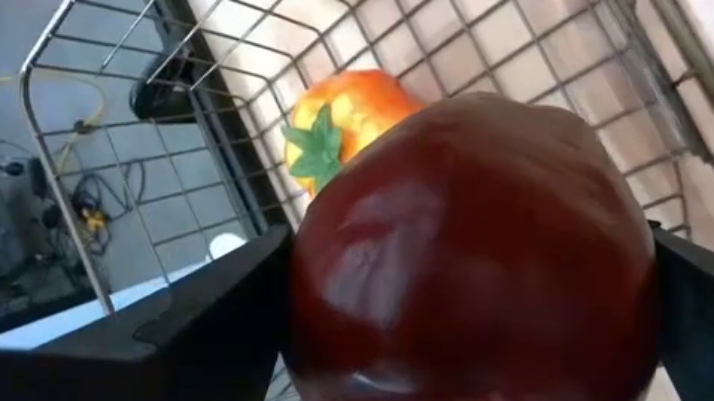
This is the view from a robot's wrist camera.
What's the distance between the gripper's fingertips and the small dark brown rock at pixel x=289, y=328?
Not in frame

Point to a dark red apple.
x=471, y=255

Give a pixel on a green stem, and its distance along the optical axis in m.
x=318, y=148, 0.231 m

